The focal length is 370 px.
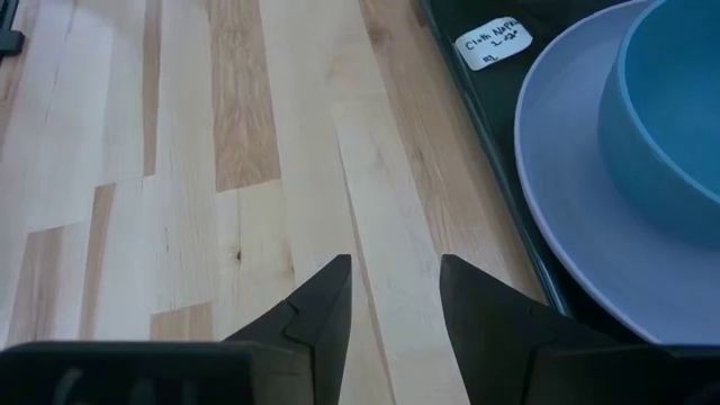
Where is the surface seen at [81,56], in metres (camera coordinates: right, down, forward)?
(-0.262, -0.138, 0.326)

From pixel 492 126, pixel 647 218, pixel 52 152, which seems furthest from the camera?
pixel 52 152

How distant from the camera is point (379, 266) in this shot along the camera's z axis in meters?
0.217

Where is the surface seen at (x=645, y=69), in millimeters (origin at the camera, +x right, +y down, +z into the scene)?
(154, -77, 197)

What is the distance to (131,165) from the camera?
0.265m

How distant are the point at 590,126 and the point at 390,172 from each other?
0.133 m

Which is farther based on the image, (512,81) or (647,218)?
(512,81)

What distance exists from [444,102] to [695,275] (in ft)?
0.600

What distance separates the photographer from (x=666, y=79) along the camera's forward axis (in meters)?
0.211

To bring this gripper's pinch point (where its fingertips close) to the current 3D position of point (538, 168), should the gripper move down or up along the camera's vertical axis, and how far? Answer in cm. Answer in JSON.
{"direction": "up", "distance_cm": 4.2}

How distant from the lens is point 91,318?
21.4 cm

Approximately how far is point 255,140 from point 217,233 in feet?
0.252

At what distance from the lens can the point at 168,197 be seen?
0.820 feet

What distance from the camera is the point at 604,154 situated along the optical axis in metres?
0.192

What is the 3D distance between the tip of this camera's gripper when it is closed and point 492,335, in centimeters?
4.1

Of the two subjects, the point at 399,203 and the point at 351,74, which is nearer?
the point at 399,203

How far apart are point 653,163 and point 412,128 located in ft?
0.484

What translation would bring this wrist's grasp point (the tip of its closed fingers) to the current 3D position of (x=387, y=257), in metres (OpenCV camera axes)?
(0.002, 0.012, 0.111)

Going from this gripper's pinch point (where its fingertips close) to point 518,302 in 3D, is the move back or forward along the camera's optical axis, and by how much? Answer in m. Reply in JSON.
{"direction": "back", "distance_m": 0.036}

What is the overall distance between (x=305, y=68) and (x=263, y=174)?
10.7cm

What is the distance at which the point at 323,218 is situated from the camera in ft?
0.769

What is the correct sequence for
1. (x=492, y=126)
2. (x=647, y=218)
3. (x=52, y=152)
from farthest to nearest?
(x=52, y=152) → (x=492, y=126) → (x=647, y=218)

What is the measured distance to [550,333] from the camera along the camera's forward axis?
2.36 inches

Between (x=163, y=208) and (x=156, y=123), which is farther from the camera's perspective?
(x=156, y=123)

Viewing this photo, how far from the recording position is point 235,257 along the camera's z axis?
0.226 meters

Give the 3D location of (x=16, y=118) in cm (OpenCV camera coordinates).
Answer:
(-29.0, -7.3, 29.5)

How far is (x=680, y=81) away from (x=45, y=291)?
411 millimetres
